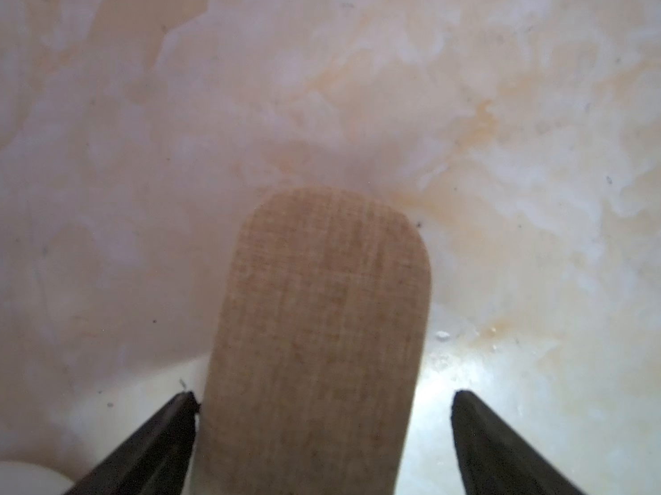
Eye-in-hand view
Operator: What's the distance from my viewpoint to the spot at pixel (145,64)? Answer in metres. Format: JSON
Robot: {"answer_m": 0.097}
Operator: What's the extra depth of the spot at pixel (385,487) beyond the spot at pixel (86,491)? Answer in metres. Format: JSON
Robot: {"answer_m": 0.021}
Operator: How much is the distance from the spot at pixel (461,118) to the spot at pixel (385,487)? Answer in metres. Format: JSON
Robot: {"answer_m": 0.108}
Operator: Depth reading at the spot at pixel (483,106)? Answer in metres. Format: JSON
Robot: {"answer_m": 0.105}
